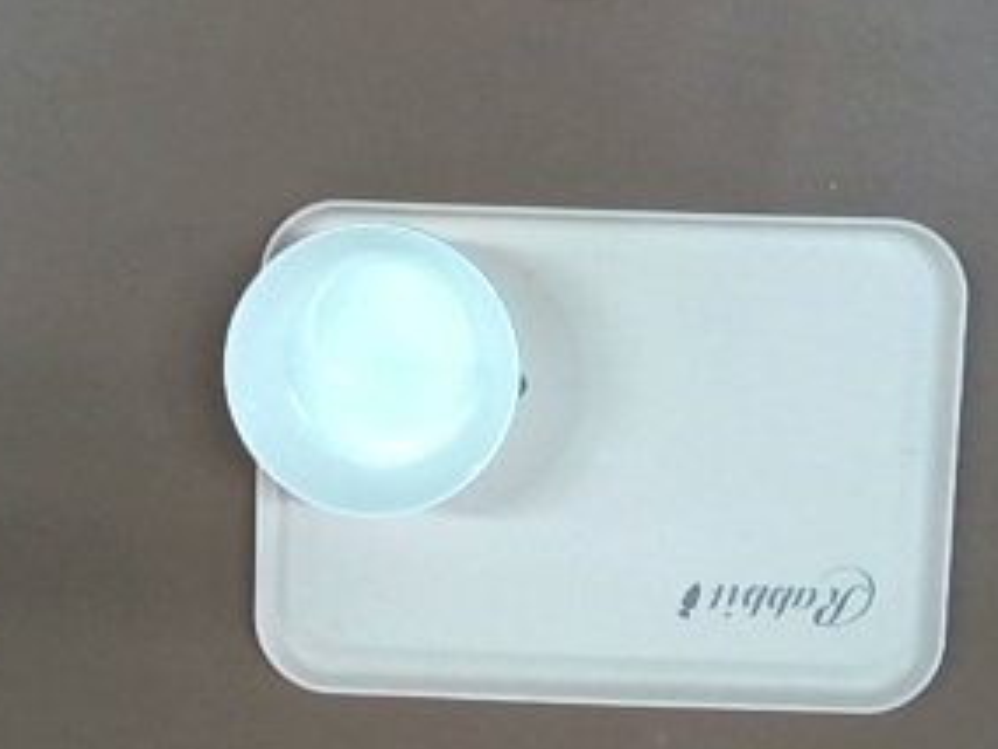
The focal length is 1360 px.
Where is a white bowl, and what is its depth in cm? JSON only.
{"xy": [369, 341], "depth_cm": 58.5}
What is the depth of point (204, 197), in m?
0.600
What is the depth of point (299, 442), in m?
0.574
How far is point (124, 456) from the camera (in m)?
0.611
